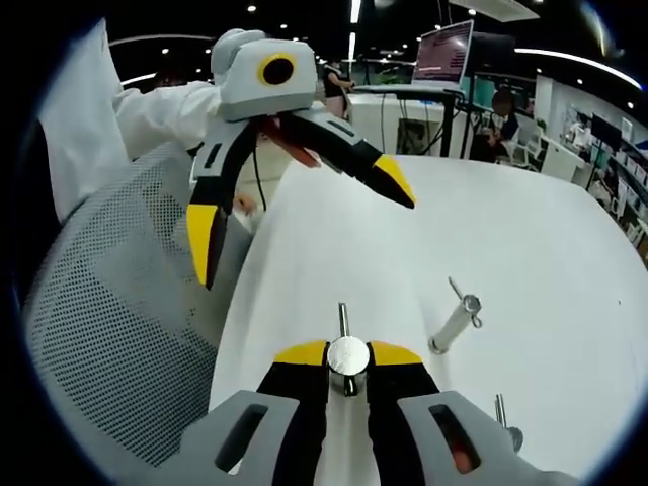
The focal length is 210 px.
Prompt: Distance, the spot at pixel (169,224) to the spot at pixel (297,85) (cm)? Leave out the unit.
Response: 18.3

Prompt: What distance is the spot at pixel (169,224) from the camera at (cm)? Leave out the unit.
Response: 17.5

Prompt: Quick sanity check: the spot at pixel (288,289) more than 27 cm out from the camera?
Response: No.

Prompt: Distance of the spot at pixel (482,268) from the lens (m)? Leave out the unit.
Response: 0.200

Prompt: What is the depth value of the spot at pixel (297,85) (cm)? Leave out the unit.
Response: 12.6

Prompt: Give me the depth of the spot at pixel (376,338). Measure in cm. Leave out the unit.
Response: 15.8

